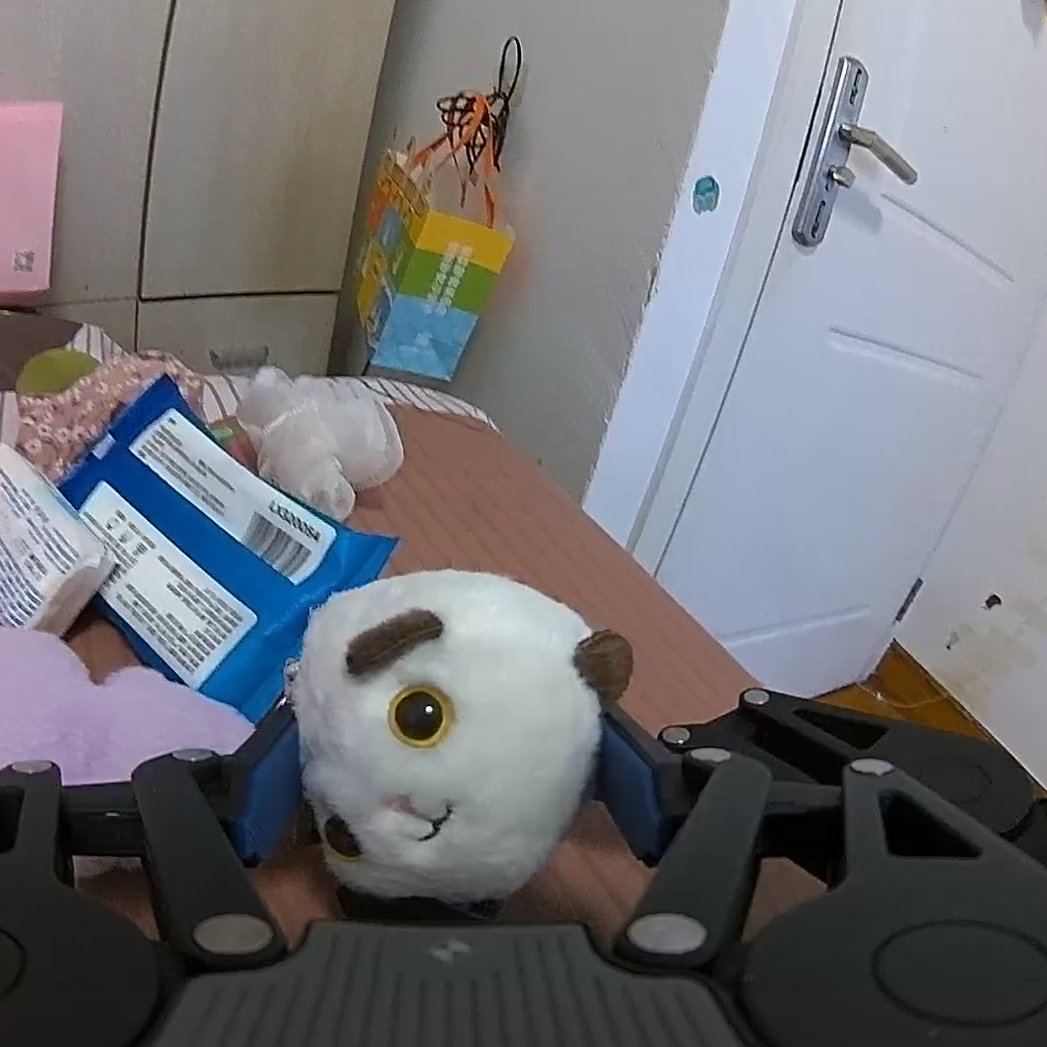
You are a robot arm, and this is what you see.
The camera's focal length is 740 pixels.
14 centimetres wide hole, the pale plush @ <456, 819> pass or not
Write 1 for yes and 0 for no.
1

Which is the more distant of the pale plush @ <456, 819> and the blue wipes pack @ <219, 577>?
blue wipes pack

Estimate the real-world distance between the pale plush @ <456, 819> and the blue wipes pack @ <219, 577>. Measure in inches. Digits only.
5.0

